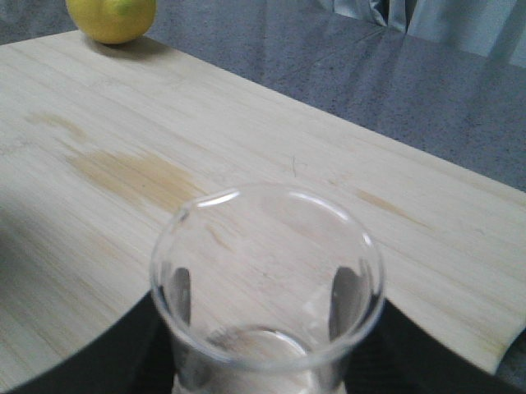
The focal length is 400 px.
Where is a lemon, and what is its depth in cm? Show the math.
Pixel: (110, 20)
Opposite edges: (74, 22), (152, 22)
Size in pixels = 152 − 74 = 78 px
True size ≈ 5.7 cm
Depth = focal length × true size ÷ size in pixels = 400 × 5.7 ÷ 78 = 29.2 cm
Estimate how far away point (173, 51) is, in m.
0.34
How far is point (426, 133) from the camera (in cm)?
31.6
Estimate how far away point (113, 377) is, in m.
0.07
